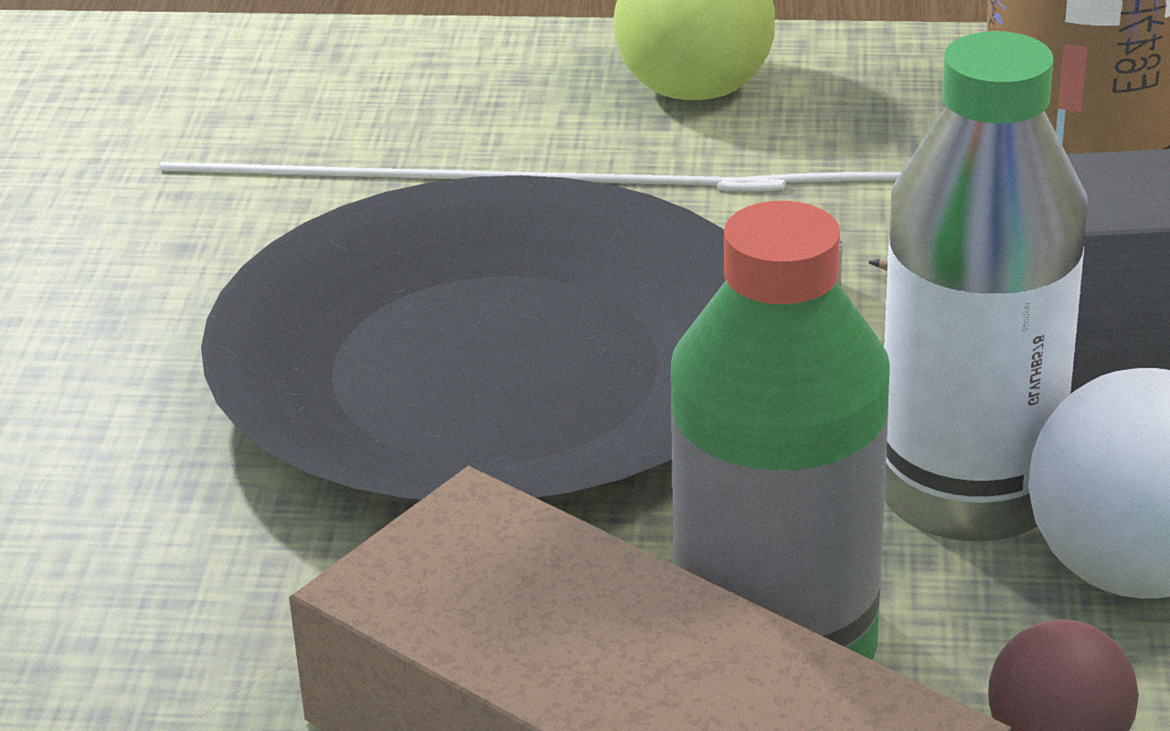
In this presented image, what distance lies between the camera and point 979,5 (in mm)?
2657

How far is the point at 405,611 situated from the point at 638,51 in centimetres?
35.6

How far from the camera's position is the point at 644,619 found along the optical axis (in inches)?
26.50

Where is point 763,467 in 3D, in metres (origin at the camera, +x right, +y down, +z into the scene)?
(0.047, 0.027, 0.666)

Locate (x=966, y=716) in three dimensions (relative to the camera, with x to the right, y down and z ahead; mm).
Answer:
(96, 88, 638)

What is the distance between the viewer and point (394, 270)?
35.02 inches

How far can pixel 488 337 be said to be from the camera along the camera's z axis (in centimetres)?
86.1

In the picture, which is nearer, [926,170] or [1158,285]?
[926,170]

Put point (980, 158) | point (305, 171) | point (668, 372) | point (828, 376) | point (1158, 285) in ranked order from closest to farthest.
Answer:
point (828, 376)
point (980, 158)
point (1158, 285)
point (668, 372)
point (305, 171)

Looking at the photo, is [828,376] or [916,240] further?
[916,240]

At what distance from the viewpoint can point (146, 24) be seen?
107.0 cm

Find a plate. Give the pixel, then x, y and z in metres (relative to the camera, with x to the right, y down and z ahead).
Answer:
(466, 334), at (-0.040, -0.010, 0.863)

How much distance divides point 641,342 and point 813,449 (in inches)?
7.85

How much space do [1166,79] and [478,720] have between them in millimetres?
413

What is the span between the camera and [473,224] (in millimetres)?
904

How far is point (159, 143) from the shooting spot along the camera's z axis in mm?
986

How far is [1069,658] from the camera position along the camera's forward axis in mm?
667

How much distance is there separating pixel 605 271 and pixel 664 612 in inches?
9.17
